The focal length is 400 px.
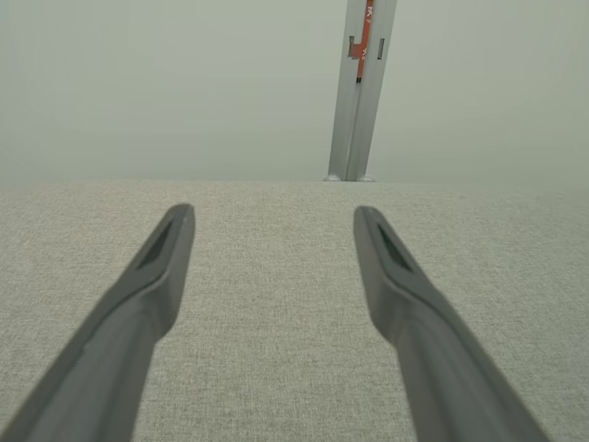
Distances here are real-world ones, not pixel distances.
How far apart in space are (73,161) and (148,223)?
0.481 meters

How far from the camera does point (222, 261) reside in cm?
32.5

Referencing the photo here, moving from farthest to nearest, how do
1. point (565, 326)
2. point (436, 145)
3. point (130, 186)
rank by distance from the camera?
point (436, 145), point (130, 186), point (565, 326)

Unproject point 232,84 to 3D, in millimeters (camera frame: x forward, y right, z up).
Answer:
(691, -111, 246)

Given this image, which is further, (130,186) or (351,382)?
(130,186)

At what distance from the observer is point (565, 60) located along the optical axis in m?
0.728

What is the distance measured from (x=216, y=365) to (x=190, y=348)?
0.021 m

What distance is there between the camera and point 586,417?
23.9 cm

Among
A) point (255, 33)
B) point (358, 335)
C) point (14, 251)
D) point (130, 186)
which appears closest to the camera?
point (358, 335)

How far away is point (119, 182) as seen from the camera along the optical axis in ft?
1.473

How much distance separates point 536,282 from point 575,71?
0.609 meters

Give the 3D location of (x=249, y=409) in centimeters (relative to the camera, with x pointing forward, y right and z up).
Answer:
(22.4, -2.5, -10.5)

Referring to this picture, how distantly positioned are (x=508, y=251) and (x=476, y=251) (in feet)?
0.100

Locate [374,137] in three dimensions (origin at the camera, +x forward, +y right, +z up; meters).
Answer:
(0.773, 0.153, 0.163)

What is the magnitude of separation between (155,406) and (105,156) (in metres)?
0.636

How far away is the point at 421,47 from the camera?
27.18 inches

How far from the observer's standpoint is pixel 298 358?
0.254 meters

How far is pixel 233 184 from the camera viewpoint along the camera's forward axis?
45.8 cm

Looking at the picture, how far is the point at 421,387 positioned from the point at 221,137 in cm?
71.5

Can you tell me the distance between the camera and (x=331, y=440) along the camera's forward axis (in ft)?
0.706

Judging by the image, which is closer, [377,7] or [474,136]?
[377,7]

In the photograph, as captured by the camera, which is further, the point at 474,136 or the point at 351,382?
the point at 474,136

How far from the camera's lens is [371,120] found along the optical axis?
2.473ft
